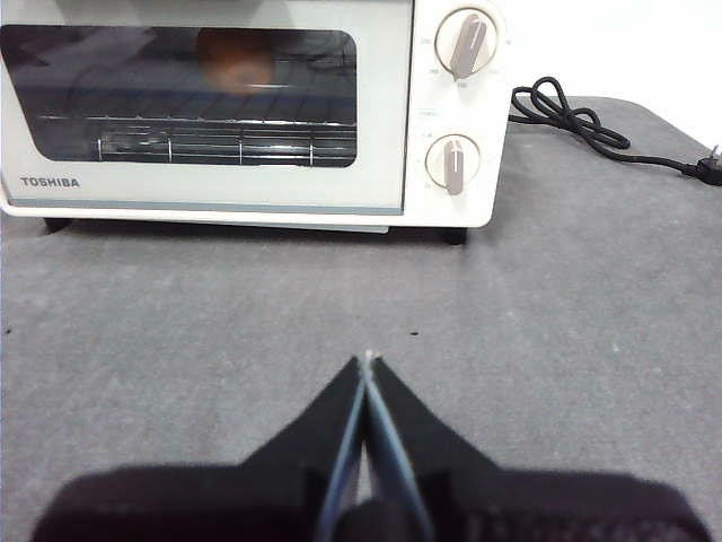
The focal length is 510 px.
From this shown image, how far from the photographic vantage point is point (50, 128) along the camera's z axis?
34.1 cm

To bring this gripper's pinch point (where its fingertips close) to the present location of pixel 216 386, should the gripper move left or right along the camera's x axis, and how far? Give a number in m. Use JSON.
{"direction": "left", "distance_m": 0.083}

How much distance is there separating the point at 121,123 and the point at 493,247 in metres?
0.281

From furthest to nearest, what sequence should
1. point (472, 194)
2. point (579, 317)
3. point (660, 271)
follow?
point (660, 271), point (472, 194), point (579, 317)

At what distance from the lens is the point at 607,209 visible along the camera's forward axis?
461 mm

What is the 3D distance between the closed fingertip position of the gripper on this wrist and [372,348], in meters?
0.171

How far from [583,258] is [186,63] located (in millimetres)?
312

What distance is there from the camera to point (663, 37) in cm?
70.4

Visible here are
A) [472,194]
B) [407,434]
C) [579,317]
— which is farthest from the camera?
[472,194]

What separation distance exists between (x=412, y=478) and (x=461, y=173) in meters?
0.287

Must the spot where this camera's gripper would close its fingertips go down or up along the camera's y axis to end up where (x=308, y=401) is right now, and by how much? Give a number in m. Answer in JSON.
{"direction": "down", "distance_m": 0.044}

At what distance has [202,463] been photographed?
0.780 feet

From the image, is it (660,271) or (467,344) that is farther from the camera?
(660,271)

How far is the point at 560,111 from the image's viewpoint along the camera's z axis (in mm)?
608

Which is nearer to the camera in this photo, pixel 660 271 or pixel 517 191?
pixel 660 271

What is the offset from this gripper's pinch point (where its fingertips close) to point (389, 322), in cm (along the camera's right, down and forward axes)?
(1.3, 0.8, 19.0)

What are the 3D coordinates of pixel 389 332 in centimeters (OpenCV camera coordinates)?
(1.2, 3.9, 31.6)

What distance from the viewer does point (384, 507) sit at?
101mm

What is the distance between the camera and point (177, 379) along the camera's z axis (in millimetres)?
279

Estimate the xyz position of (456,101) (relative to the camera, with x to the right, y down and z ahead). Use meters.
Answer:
(0.054, -0.105, 0.319)

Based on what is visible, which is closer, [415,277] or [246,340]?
[246,340]

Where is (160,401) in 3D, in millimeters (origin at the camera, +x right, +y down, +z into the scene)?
(-109, 69, 266)

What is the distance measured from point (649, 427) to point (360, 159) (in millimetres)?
232

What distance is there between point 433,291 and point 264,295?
0.116 metres

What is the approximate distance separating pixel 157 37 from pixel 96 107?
6.7cm

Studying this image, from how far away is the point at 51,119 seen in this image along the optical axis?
1.108 feet

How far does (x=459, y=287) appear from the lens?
0.357 meters
